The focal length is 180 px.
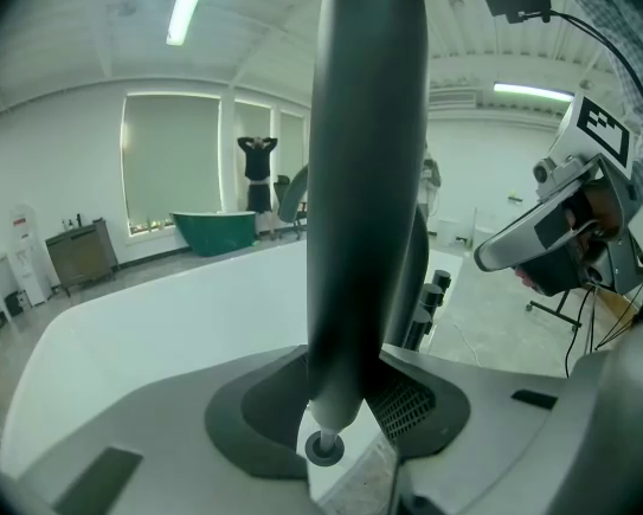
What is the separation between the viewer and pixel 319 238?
2.81 inches

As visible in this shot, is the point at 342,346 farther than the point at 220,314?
No

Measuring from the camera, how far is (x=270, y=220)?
3.419 metres

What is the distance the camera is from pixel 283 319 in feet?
2.856

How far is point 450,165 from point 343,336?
444.6cm

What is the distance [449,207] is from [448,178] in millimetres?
645

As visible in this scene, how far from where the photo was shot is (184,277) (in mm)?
569

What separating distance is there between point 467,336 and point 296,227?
3176 millimetres

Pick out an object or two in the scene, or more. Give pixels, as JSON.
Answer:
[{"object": "small dark ring", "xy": [325, 446]}]

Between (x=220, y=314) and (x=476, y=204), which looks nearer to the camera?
(x=220, y=314)

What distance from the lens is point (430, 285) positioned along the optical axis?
13.41 inches

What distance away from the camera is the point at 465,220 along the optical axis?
122.03 inches

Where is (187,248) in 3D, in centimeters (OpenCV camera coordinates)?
(-224.1, -15.1, 263.3)

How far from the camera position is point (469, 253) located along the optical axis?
2552mm

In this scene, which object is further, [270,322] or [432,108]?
[432,108]

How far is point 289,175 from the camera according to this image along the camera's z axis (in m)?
3.719

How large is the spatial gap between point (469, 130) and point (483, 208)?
5.399ft

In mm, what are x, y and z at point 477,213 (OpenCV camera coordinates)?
(3205, -900, 2888)
